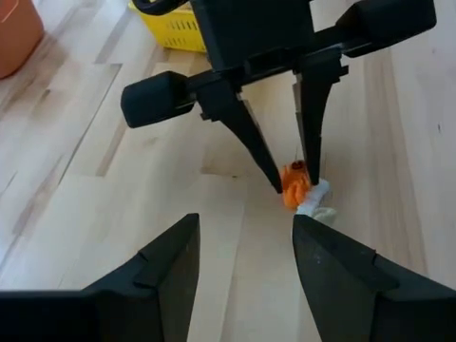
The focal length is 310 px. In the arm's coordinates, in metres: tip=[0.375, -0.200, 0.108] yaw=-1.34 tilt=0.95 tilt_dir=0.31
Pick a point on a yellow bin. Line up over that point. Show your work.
Yellow bin: pixel (173, 28)
Where the gripper would land: (256, 298)
Gap right in the image ≈ -0.067 m
Gap up in the image ≈ 0.265 m
Image right, in the arm's axes = (cos(yaw), sin(yaw)) = (cos(-1.34), sin(-1.34)) = (0.229, -0.973)
Image up, in the arm's axes = (-sin(yaw), cos(yaw)) = (0.973, 0.229)
Move = gap right × image right + gap up × image up = -0.067 × (0.229, -0.973) + 0.265 × (0.973, 0.229) = (0.243, 0.126) m
Goal = tip + move = (0.375, -0.200) + (0.243, 0.126) = (0.618, -0.074) m
Distance to move = √(0.243² + 0.126²) = 0.274 m
Lined up before moving (within 0.02 m)? 0.274 ≥ 0.02, so no
